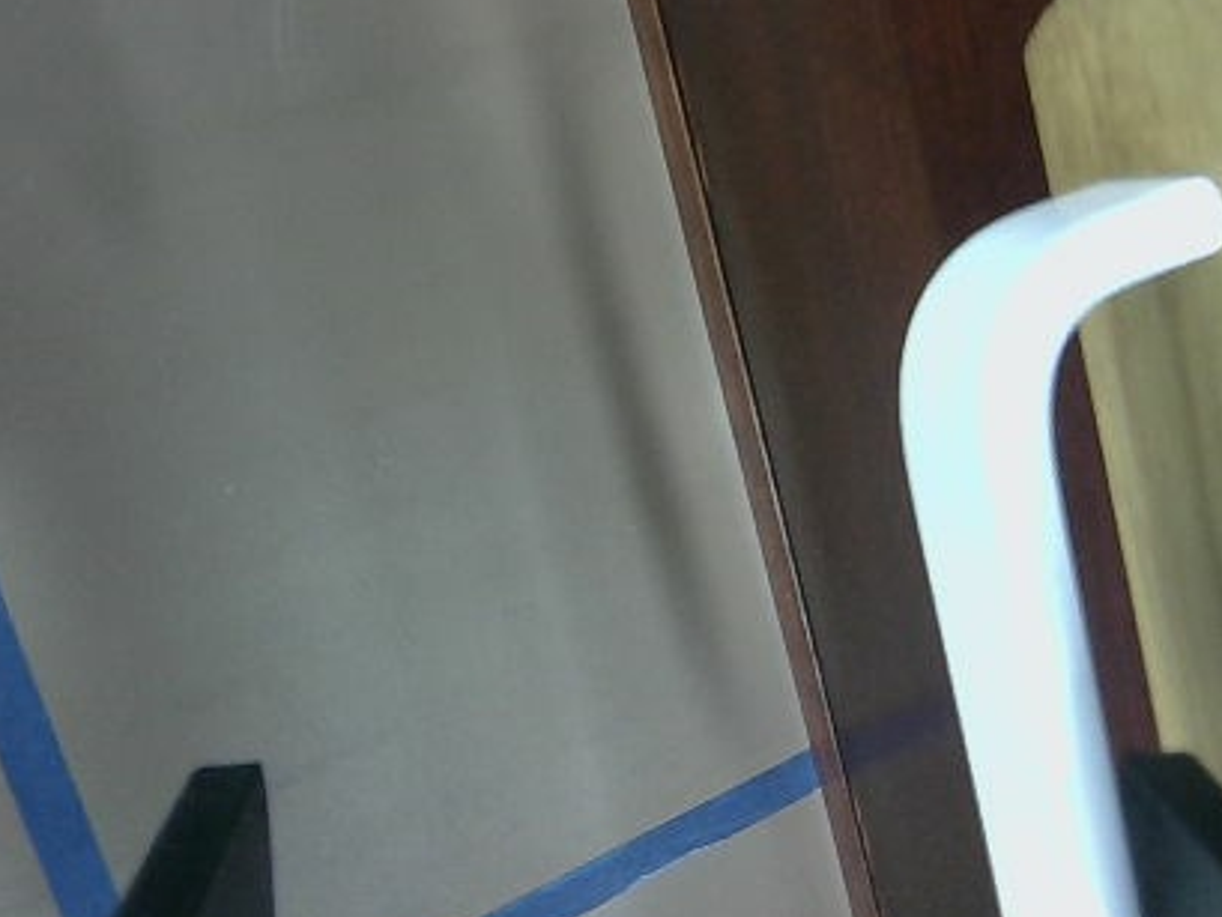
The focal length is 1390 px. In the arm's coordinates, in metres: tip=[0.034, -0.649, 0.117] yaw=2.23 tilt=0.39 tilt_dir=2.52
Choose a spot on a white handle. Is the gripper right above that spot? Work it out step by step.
White handle: pixel (999, 309)
Going straight down, the gripper lands at: (420, 589)
Error right in the image ≈ 0.016 m
Error up in the image ≈ 0.056 m
Image right, in the arm's axes = (cos(yaw), sin(yaw)) = (cos(2.23), sin(2.23)) = (-0.612, 0.790)
Image up, in the arm's axes = (-sin(yaw), cos(yaw)) = (-0.790, -0.612)
Move = error right × image right + error up × image up = 0.016 × (-0.612, 0.790) + 0.056 × (-0.790, -0.612) = (-0.054, -0.022) m
New position = tip + move = (0.034, -0.649) + (-0.054, -0.022) = (-0.020, -0.671) m
Distance to move = √((-0.054)² + (-0.022)²) = 0.058 m
Lined up (within 0.02 m)? 0.058 ≥ 0.02, so no
